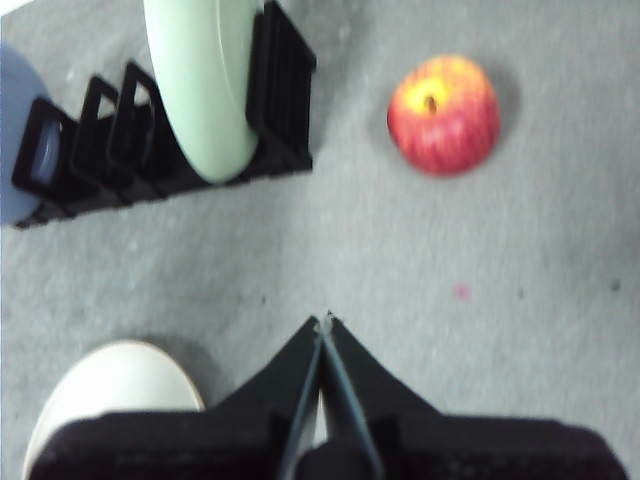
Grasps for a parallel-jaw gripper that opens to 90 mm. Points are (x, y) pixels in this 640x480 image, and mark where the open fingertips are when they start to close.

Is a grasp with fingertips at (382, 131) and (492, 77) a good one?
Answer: Yes

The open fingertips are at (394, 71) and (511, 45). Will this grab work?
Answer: No

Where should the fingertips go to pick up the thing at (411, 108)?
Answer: [[383, 149], [509, 95]]

